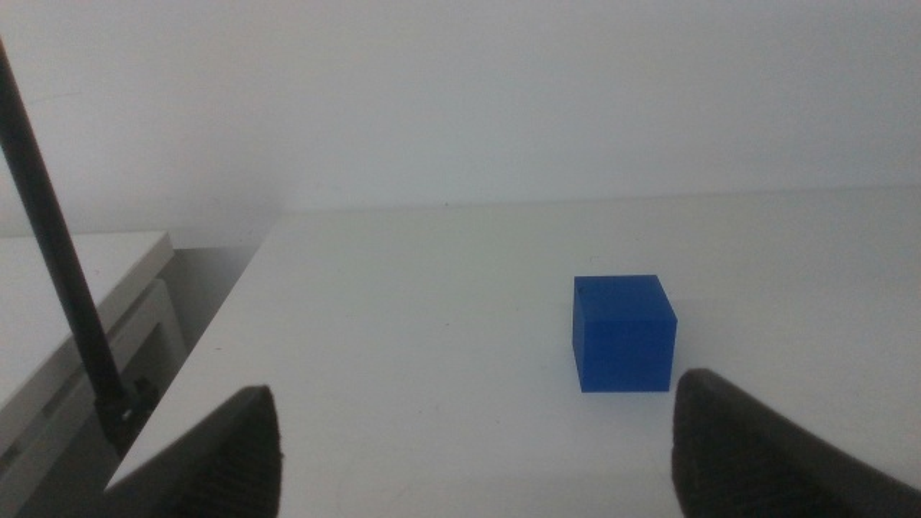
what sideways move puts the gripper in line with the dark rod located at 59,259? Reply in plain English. The left-right offset of the dark rod located at 59,259 with respect to the end effector is 26.0 cm left.
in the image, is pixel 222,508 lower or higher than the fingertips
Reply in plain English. In the image, pixel 222,508 appears lower than the fingertips.
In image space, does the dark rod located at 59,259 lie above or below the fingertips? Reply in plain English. The dark rod located at 59,259 appears above the fingertips in the picture.
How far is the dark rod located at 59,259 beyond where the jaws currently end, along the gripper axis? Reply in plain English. Depth-wise, along the approach, the dark rod located at 59,259 lies in front of the fingers by 29.2 cm.
